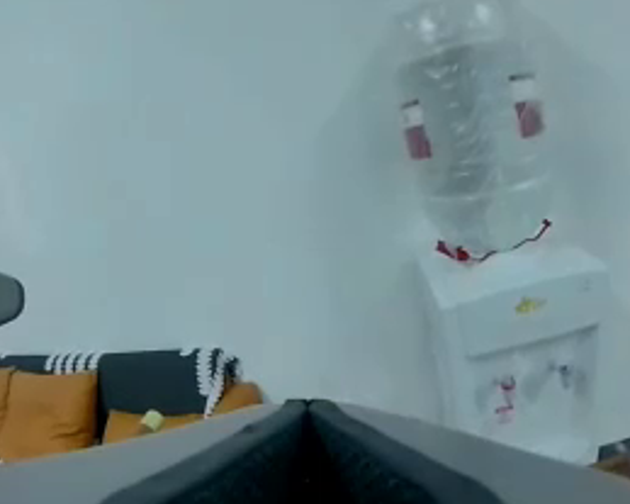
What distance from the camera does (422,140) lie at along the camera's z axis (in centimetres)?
59.3

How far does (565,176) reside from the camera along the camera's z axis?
737 millimetres

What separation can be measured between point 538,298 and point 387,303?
416 mm

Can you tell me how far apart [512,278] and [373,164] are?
0.40 m

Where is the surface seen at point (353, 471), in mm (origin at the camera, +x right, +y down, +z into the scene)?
(10, 56, 87)

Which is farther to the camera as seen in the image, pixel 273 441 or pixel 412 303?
pixel 412 303

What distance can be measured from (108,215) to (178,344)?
454 mm

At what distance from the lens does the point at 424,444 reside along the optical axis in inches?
3.27

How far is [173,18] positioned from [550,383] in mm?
1189

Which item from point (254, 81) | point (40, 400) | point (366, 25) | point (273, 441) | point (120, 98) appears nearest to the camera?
point (273, 441)

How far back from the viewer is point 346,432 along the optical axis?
0.299ft

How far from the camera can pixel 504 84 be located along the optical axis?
499 millimetres

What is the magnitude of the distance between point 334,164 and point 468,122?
36.7 cm

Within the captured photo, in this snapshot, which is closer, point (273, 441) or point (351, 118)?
point (273, 441)

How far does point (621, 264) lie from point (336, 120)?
0.78 meters

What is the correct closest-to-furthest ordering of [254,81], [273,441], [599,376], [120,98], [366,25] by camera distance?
1. [273,441]
2. [599,376]
3. [366,25]
4. [254,81]
5. [120,98]

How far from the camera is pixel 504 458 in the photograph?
73 mm

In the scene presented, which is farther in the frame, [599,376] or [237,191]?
[237,191]

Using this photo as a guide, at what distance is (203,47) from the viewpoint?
32.21 inches

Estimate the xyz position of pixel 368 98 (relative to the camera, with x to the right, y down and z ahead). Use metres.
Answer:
(0.122, -0.345, 0.781)

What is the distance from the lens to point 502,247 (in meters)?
0.63

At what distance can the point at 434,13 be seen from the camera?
52.1cm

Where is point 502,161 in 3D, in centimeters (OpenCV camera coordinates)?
(29.6, -13.8, 53.2)
